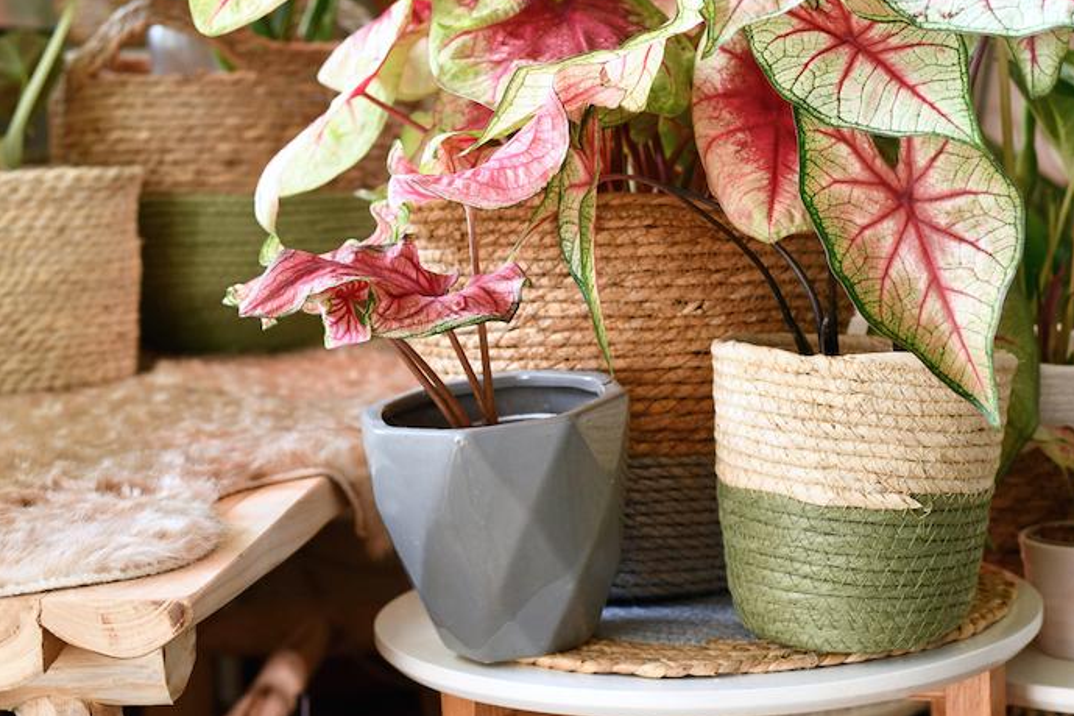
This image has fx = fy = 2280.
> will need to grip the green and beige woven basket located at 850,493, how wide is it
In meters, please. Number only.
0.152
> Quick one: is the gray geometric ceramic pot located at 507,509 under 0.069 metres wide?
no
> How far is the green and beige woven basket located at 850,493 from me, looking through this camera? In meters, please. Number only.
1.180
> Estimate depth: the woven round placemat. In meters, please. Number only.
1.250
